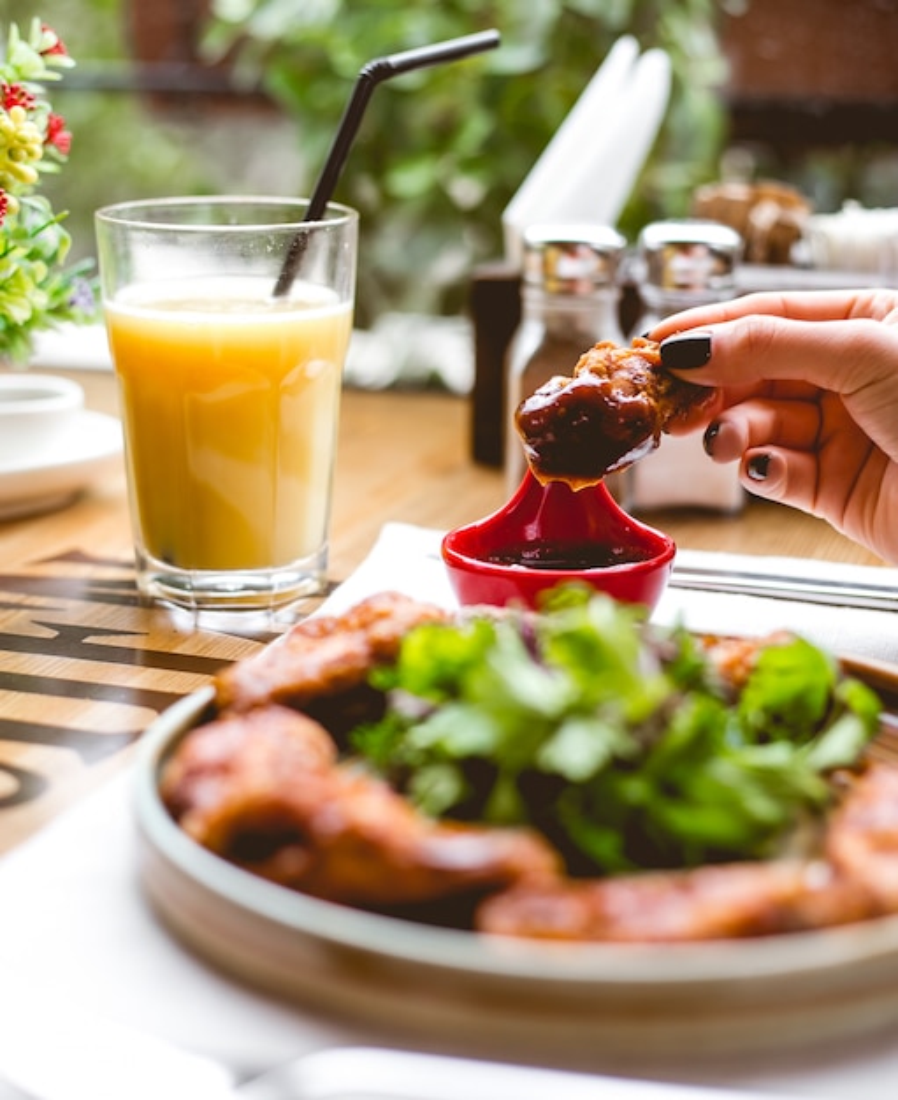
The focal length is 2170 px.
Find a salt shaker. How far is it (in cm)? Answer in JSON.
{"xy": [666, 292], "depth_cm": 82.2}
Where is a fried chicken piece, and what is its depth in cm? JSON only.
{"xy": [680, 905], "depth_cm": 46.0}
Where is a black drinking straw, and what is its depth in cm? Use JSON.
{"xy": [355, 118], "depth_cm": 70.6}
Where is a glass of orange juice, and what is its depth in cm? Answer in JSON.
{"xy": [227, 390], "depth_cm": 68.7}
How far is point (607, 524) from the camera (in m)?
0.673
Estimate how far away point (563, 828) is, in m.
0.490
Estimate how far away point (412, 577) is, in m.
0.711
